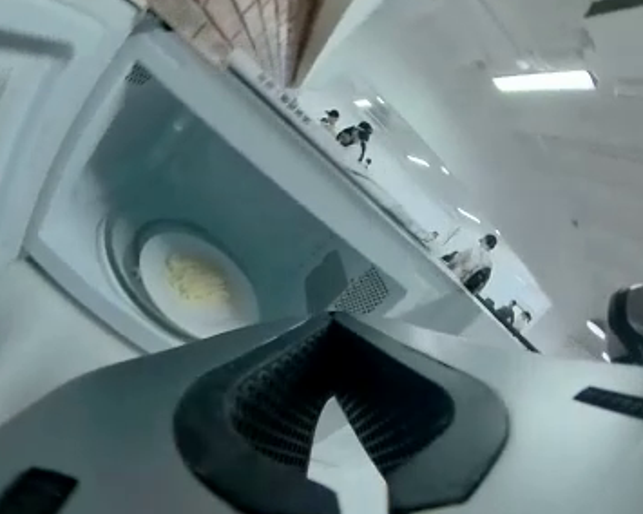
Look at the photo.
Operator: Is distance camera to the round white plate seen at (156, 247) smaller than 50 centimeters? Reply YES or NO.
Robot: YES.
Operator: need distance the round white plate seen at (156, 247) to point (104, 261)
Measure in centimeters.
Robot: 6.6 centimeters.
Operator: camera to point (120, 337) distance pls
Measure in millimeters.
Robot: 244 millimeters.
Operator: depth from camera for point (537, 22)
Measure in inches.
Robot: 52.1 inches.
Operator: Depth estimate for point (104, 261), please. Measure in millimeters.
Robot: 231 millimeters.
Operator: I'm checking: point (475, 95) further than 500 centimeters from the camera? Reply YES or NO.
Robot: NO.
